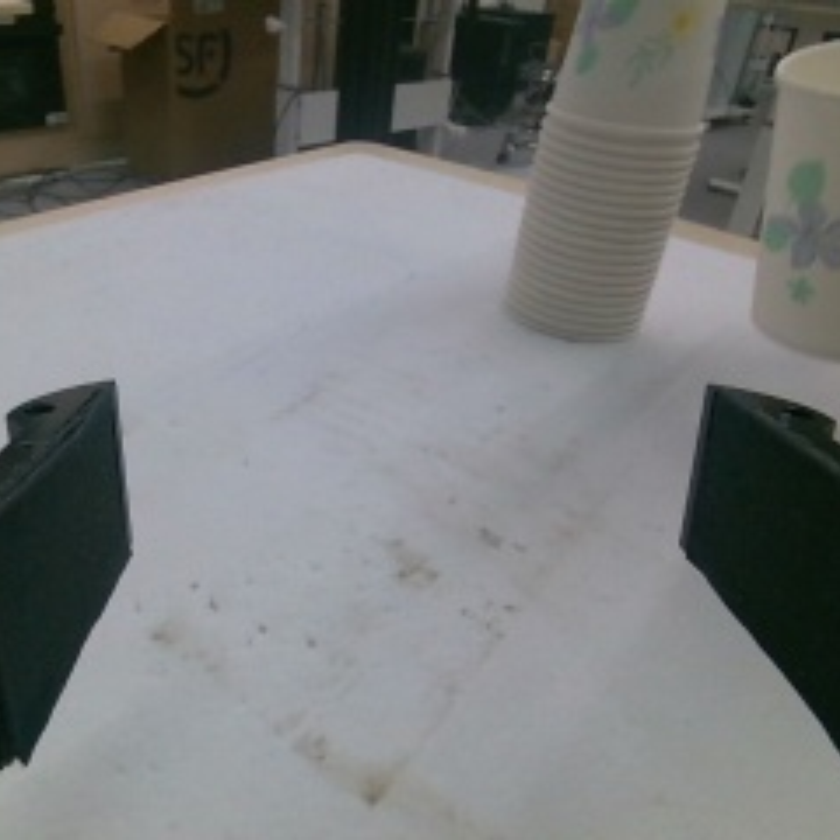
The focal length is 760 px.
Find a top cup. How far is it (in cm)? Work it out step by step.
Location: (642, 54)
Endpoints: (570, 44), (708, 69)
Size in pixels = sqrt((708 - 570)^2 + (69 - 44)^2) = 140 px
Actual size ≈ 5.9 cm
Depth = focal length * actual size / size in pixels = 760 * 5.9 / 140 = 32.0 cm
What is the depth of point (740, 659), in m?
0.213
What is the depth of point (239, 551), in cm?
23.5
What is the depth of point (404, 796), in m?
0.171
